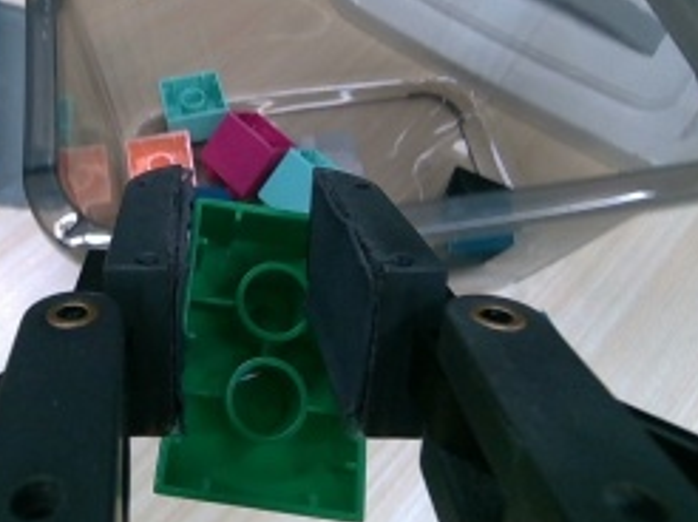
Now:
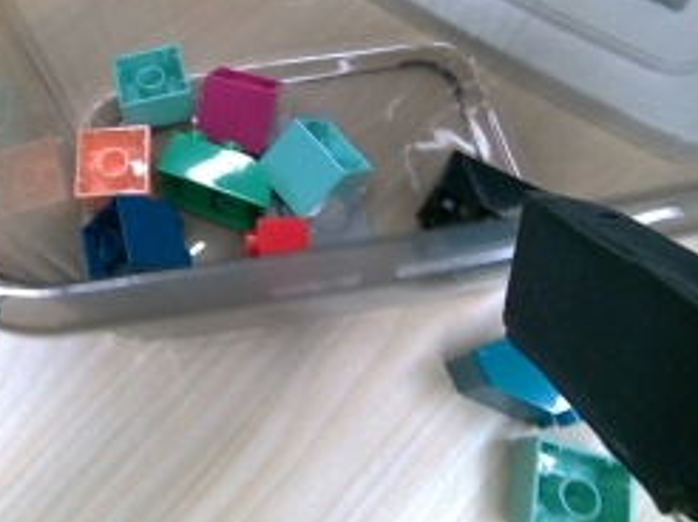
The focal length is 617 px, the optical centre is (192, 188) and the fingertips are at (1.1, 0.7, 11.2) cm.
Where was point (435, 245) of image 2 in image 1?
[452, 209]
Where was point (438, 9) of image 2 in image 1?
[441, 49]
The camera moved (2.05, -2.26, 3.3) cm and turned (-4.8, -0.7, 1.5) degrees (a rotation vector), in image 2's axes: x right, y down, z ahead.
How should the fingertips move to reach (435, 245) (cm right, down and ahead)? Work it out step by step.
Same point in image 1: (452, 209)
Lens distortion: small
Corrected for the turn = (452, 209) rotated by (4.8, 0.7, -1.5) degrees = (461, 150)
Disparity in y = 150 - 245 = -95 px
Pixels from centre = 150 - 188 = -38 px
Depth = (focal length * move down - pixels from centre * move ahead) / disparity = (617 * (-2.26) - (-38) * 3.3) / (-95) = (-1394.42 - (-125.4)) / (-95) = -1269.02 / (-95) = 13.4 cm
Right of the camera = (x - centre x) * depth / focal length = (435 - 192) * 13.4 / 617 = 5.3 cm
Down from the camera = (y - centre y) * depth / focal length = (245 - 188) * 13.4 / 617 = 1.2 cm
From the fingertips = (right, down, depth) - fingertips = (5.3, 1.2, 13.4) - (1.1, 0.7, 11.2) = (4.2, 0.5, 2.2) cm
Would closing now pinch that exact spot? no
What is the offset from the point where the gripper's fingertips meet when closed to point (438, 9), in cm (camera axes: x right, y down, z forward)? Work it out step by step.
Same point in image 1: (441, 49)
Lens distortion: small
Corrected for the turn = (441, 49) rotated by (4.8, 0.7, -1.5) degrees = (451, -14)
Disparity in y = -14 - 9 = -23 px
Pixels from centre = -14 - 188 = -202 px
Depth = (focal length * move down - pixels from centre * move ahead) / disparity = (617 * (-2.26) - (-202) * 3.3) / (-23) = (-1394.42 - (-666.6)) / (-23) = -727.82 / (-23) = 31.6 cm
Right of the camera = (x - centre x) * depth / focal length = (438 - 192) * 31.6 / 617 = 12.6 cm
Down from the camera = (y - centre y) * depth / focal length = (9 - 188) * 31.6 / 617 = -9.2 cm
From the fingertips = (right, down, depth) - fingertips = (12.6, -9.2, 31.6) - (1.1, 0.7, 11.2) = (11.5, -9.9, 20.4) cm
Would closing now pinch that exact spot? no
